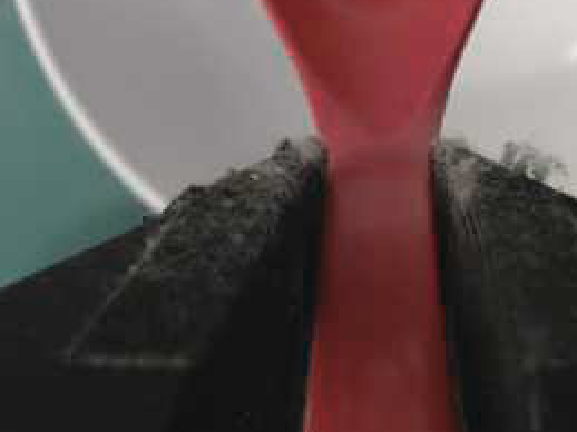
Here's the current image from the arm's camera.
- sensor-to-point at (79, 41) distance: 25.2 cm
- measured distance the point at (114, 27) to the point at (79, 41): 0.8 cm
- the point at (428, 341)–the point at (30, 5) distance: 12.6 cm
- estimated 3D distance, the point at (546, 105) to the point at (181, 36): 6.9 cm
